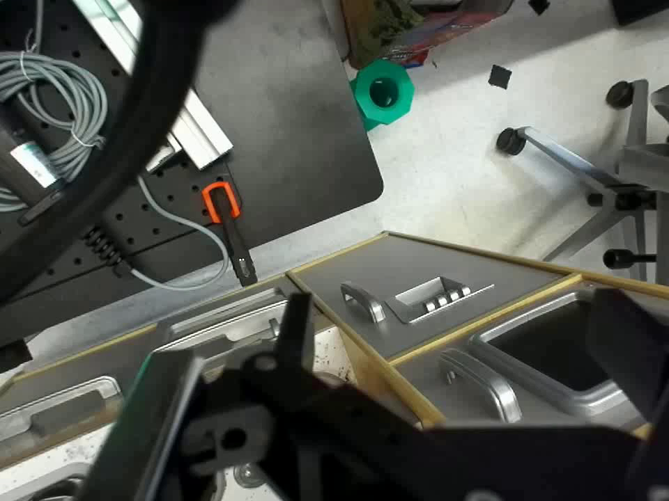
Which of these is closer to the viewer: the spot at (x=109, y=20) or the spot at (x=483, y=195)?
Looks like the spot at (x=109, y=20).
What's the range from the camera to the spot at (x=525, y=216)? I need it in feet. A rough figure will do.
Estimated at 5 ft.
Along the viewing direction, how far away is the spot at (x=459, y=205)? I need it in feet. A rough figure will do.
Estimated at 4 ft.
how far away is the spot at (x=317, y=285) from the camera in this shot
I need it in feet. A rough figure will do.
Approximately 3 ft.
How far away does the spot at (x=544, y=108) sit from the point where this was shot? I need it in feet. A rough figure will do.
Somewhere near 5 ft.
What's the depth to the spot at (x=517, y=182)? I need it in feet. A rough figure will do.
5 ft, roughly.
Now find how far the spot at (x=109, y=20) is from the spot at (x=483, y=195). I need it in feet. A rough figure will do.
About 4 ft, straight-line.
